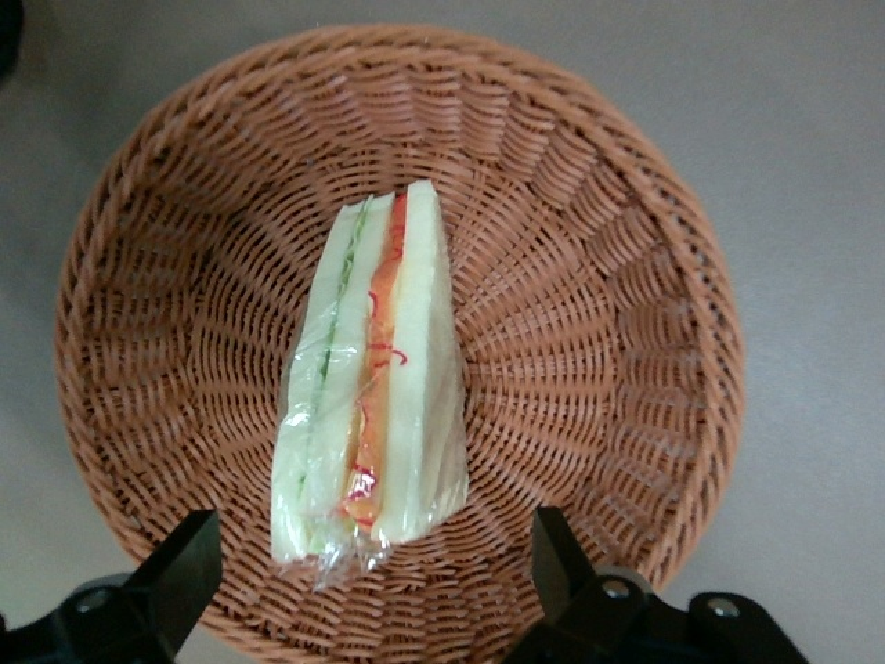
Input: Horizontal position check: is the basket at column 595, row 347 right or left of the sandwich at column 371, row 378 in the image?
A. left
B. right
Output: B.
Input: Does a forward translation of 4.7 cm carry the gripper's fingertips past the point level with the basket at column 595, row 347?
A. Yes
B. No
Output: B.
